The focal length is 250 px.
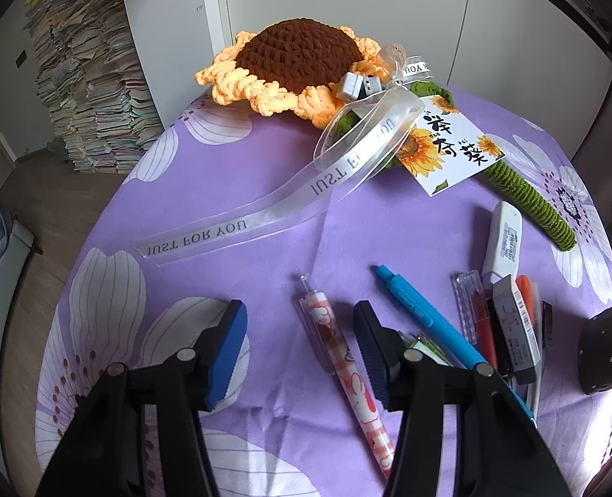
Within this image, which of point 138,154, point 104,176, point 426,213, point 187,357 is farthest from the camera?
point 104,176

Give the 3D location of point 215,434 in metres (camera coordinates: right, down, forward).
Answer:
(-0.043, 0.090, 0.092)

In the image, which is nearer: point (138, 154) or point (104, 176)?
point (138, 154)

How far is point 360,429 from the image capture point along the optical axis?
9.5 cm

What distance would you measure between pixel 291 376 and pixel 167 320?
0.241ft

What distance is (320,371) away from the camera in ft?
0.36

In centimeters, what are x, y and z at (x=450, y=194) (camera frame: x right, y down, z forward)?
(11.1, -4.1, 16.8)

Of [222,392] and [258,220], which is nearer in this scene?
[222,392]

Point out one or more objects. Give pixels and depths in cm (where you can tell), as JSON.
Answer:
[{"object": "orange pen", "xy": [525, 295]}, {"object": "eraser", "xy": [516, 336]}, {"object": "blue pen", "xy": [426, 317], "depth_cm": 11.2}, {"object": "crochet sunflower", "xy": [298, 60], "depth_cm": 17.2}, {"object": "pink checked pen", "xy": [353, 380], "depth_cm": 10.0}, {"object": "white correction tape", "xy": [504, 237], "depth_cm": 13.0}]

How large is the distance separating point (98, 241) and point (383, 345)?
20.2cm

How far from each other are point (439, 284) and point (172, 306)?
6.04 inches

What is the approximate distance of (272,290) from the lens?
0.13 m

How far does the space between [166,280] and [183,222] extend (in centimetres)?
4.3

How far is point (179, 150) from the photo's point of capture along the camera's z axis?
198mm

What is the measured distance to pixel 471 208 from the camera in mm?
162

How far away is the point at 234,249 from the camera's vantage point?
0.14 metres

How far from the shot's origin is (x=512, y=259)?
12.3cm

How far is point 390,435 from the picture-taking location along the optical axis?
9.2 centimetres
